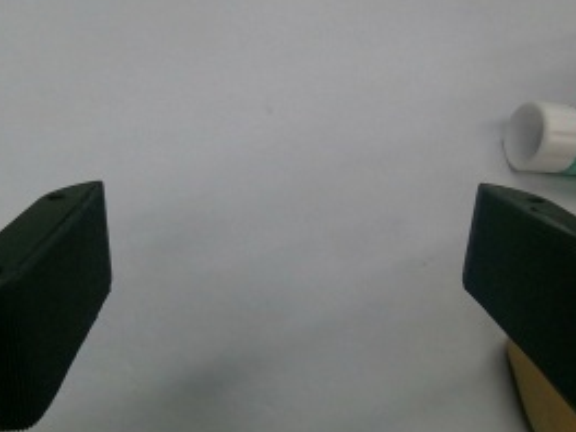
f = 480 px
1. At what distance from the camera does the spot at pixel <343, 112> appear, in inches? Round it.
7 in
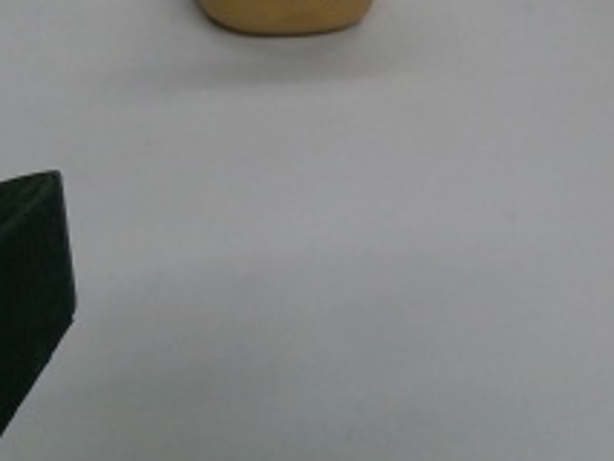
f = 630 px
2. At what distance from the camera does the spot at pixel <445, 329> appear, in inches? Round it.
8 in
